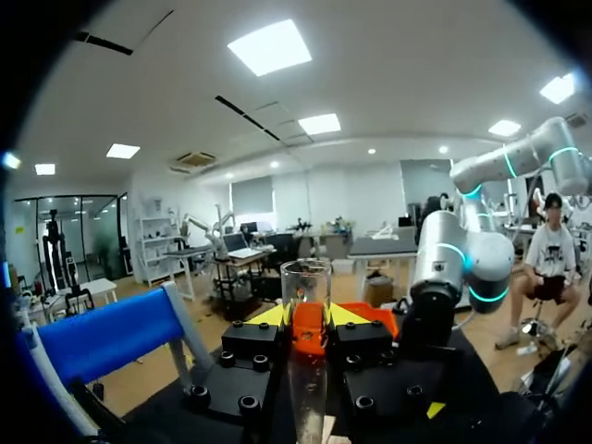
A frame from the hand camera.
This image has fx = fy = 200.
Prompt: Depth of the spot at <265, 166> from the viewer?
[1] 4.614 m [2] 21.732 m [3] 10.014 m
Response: [1] 4.614 m

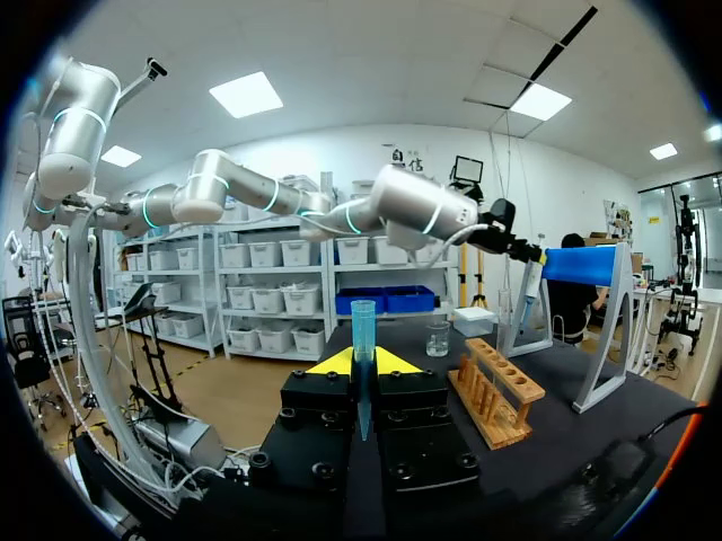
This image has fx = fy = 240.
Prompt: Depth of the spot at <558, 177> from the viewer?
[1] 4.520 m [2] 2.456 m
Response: [2] 2.456 m

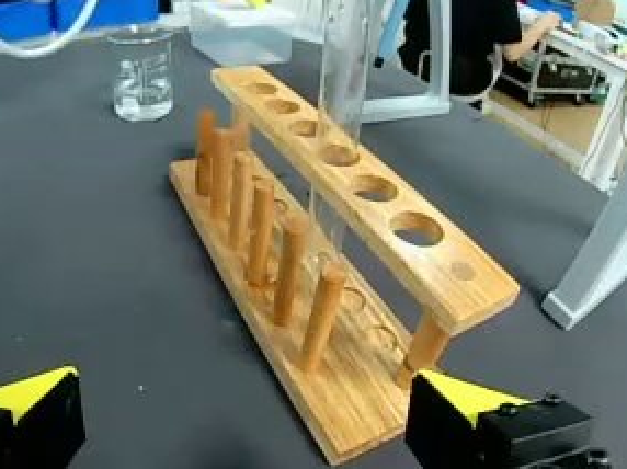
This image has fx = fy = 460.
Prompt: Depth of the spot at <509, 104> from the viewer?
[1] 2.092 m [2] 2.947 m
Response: [2] 2.947 m

